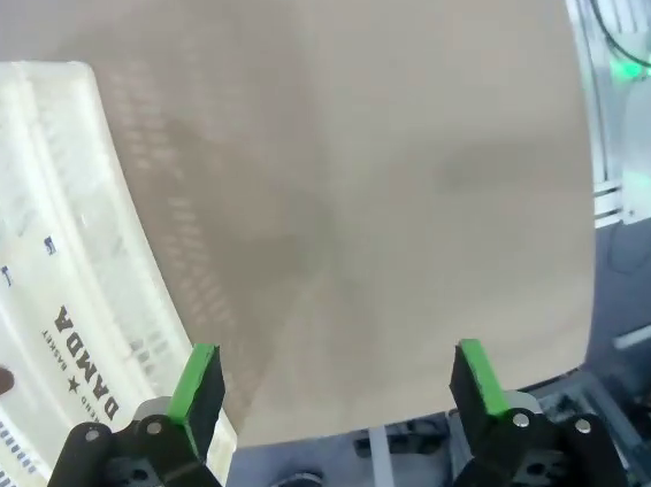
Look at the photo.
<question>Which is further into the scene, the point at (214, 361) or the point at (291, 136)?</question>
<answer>The point at (291, 136).</answer>
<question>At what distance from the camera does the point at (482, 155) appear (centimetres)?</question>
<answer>29.1 centimeters.</answer>
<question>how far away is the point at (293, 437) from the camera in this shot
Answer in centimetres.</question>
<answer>38.3 centimeters.</answer>
